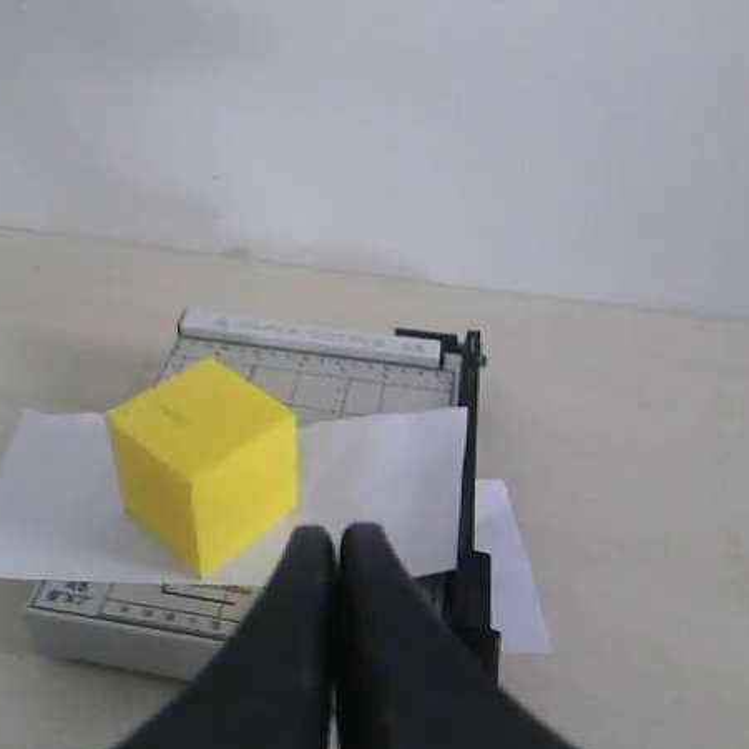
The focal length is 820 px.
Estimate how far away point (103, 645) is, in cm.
36.0
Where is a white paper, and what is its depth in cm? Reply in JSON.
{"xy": [517, 605], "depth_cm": 40.6}
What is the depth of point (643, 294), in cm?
60.8
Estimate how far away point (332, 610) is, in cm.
9.6
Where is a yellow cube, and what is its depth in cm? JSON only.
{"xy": [203, 440], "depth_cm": 35.2}
